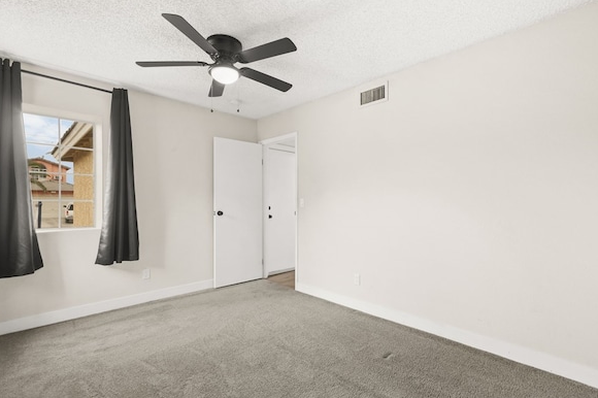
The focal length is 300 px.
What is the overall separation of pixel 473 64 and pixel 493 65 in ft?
0.52

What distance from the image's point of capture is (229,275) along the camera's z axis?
4335 mm

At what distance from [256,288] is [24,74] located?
3.43m

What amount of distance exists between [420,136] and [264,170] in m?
2.57

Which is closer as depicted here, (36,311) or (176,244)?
(36,311)

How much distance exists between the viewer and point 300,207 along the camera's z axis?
13.5 feet

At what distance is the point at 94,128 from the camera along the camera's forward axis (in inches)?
136

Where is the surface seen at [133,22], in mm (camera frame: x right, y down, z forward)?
(-1224, -1309, 2243)

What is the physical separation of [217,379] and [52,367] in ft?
4.17

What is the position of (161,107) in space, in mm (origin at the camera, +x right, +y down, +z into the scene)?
(-1755, -1164, 3858)

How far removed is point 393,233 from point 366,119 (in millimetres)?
1300

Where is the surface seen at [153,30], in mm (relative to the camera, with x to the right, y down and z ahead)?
(-1130, -1306, 2345)

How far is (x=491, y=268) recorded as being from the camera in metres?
2.42

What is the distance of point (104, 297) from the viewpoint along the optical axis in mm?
3385

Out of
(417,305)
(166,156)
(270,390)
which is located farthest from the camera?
(166,156)

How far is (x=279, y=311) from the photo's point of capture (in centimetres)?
331

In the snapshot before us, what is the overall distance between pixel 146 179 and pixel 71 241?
3.31ft

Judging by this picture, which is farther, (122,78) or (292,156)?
(292,156)

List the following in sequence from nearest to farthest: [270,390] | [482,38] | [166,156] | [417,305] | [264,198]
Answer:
[270,390]
[482,38]
[417,305]
[166,156]
[264,198]

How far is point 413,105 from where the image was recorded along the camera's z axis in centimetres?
293

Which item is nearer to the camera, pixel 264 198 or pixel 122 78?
pixel 122 78

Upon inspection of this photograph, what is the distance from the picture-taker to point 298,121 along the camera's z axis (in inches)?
164

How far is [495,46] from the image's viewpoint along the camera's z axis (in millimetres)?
2423
